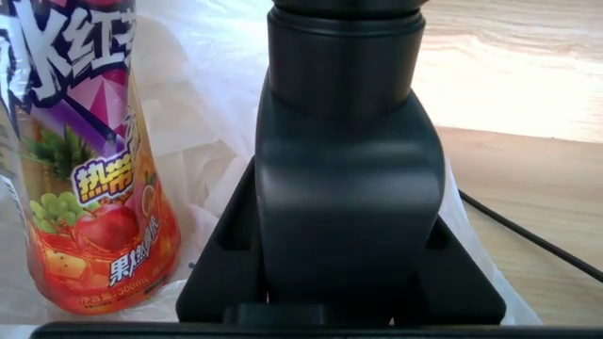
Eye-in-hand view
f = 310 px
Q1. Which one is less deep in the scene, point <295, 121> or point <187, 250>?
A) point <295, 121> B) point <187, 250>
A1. A) point <295, 121>

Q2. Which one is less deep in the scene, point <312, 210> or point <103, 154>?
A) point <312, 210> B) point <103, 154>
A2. A) point <312, 210>

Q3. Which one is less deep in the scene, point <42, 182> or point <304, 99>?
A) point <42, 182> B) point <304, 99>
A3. B) point <304, 99>

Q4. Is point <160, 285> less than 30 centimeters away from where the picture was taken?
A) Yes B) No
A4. A) Yes

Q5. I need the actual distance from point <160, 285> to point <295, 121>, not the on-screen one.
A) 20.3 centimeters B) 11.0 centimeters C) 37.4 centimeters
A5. B) 11.0 centimeters

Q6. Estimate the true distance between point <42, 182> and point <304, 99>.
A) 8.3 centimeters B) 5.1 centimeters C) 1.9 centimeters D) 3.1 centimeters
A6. A) 8.3 centimeters

